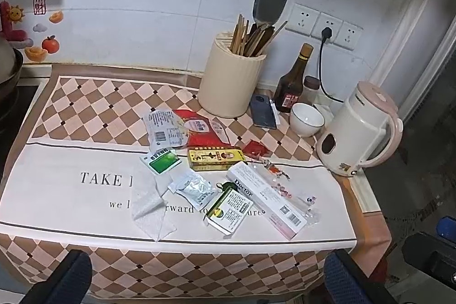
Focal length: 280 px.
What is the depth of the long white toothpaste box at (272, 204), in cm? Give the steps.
Real span ~ 20.9 cm
Opposite edges: (234, 164), (299, 231)
Span in pixels = sqrt((299 - 234)**2 + (231 - 164)**2) = 93 px
Depth = focal length * real span / span in pixels = 280 * 20.9 / 93 = 62.9 cm
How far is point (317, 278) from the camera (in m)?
0.728
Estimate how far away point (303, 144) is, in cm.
79.4
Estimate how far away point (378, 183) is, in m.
0.855
